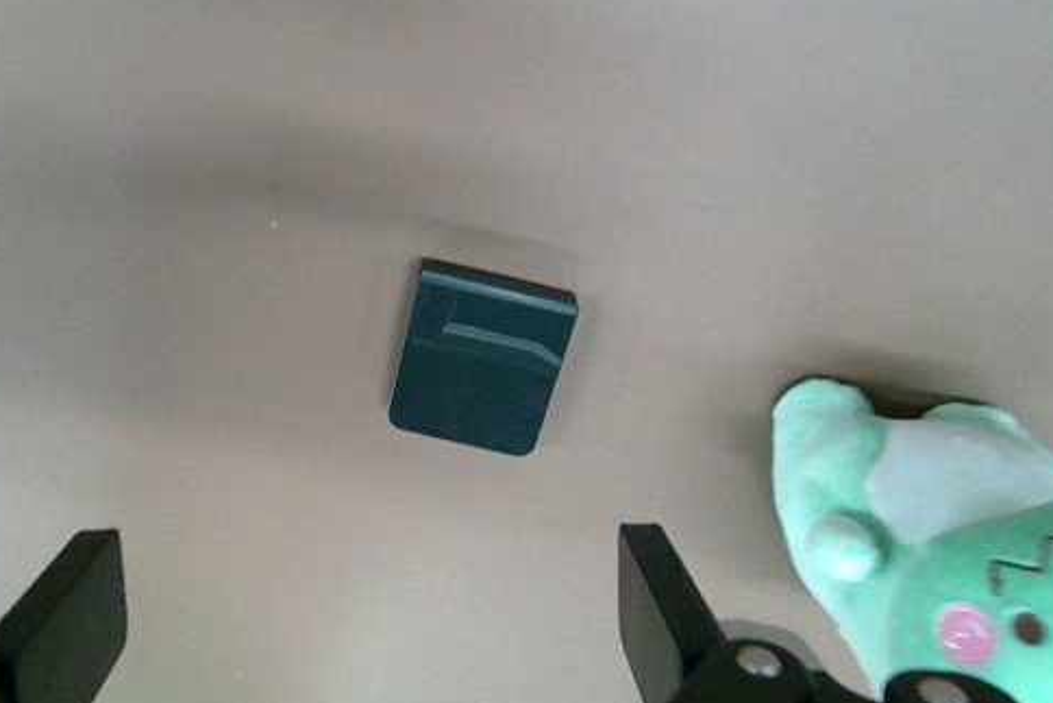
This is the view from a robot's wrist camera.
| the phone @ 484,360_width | 6.9 cm |
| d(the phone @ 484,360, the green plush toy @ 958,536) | 18.3 cm |
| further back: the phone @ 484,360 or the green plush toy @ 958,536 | the phone |
